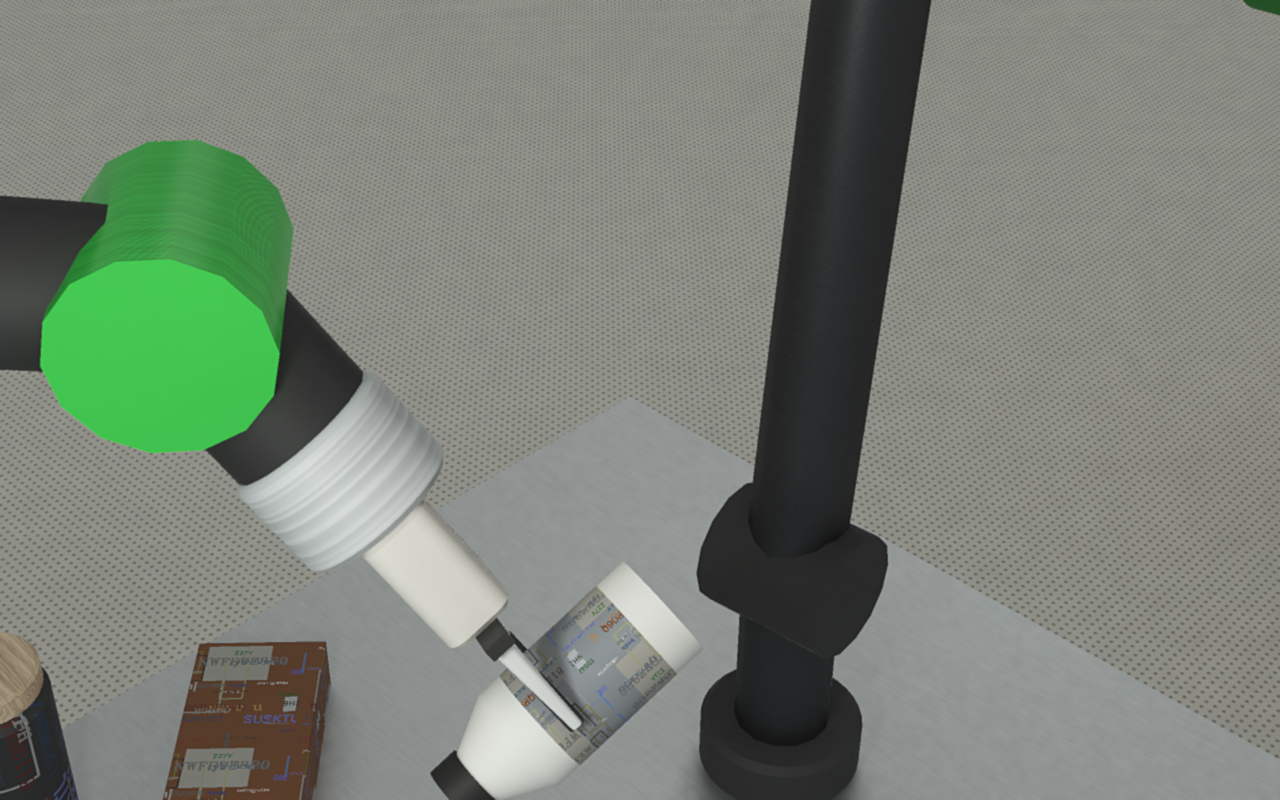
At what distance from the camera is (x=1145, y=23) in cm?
418.5

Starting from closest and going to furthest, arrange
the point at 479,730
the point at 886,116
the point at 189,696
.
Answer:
the point at 479,730, the point at 886,116, the point at 189,696

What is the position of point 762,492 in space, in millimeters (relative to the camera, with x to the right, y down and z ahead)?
(64, 49, 963)

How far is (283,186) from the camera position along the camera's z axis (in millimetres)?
3504

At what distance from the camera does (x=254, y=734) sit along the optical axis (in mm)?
1046

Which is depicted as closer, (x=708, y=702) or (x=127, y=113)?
(x=708, y=702)

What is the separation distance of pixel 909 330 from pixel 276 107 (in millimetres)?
1465

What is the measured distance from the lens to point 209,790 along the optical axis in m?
1.01

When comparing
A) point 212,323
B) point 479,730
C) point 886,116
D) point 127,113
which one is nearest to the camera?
point 212,323

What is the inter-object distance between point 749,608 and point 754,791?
0.402 feet

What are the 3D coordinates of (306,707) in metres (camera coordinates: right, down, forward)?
(-0.194, 0.179, 1.064)

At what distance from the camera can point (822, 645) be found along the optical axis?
97.7 cm

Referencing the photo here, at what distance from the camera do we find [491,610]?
70.7 centimetres

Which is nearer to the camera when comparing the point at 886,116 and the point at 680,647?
the point at 680,647

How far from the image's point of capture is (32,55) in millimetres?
3978

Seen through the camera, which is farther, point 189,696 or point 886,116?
point 189,696

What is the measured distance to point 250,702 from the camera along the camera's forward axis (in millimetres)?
1067

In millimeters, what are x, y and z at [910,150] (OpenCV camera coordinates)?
(540, -498, 3656)

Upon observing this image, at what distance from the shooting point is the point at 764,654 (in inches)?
39.79

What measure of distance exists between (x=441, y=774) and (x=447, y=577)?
9.3 cm

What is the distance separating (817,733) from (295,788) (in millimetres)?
296

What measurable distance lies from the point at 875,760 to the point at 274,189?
1.814 feet

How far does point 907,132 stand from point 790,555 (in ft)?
0.78
